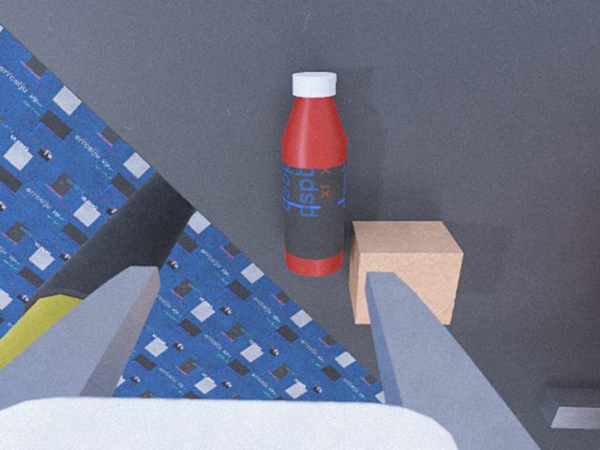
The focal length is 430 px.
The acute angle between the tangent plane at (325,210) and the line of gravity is 70°.
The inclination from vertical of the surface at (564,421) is 90°.
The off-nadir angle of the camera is 26°.
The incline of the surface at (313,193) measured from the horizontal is 2°.
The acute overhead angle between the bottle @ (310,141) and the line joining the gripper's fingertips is 88°.
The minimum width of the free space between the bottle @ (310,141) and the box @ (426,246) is 0.009 meters.
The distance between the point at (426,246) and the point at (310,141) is 0.121 meters.
